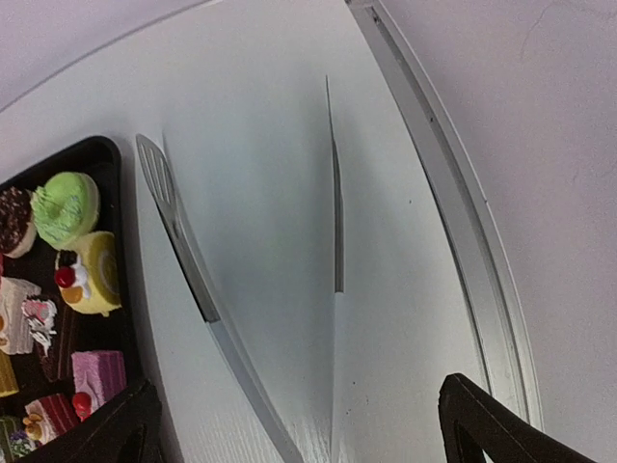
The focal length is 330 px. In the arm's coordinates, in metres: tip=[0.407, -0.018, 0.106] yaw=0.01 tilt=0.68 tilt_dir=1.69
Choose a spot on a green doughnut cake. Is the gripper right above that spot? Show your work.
Green doughnut cake: pixel (65, 204)
Where the gripper would land: (315, 349)
Gap right in the picture ≈ -0.190 m
Gap up in the picture ≈ 0.099 m
Picture right, in the arm's axes = (cos(yaw), sin(yaw)) = (cos(0.01), sin(0.01)) = (1.000, 0.010)
Picture up, in the arm's axes = (-sin(yaw), cos(yaw)) = (-0.010, 1.000)
Move = gap right × picture right + gap up × picture up = -0.190 × (1.000, 0.010) + 0.099 × (-0.010, 1.000) = (-0.191, 0.097) m
New position = tip + move = (0.407, -0.018) + (-0.191, 0.097) = (0.216, 0.079) m
Distance to move = √((-0.191)² + 0.097²) = 0.214 m
Lined up (within 0.02 m)? 0.214 ≥ 0.02, so no
